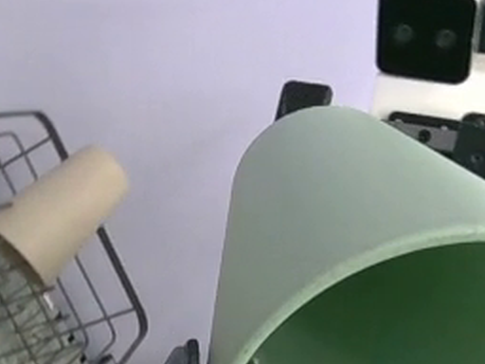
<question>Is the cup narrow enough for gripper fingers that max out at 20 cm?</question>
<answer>Yes.</answer>
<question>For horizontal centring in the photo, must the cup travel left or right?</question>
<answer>right</answer>
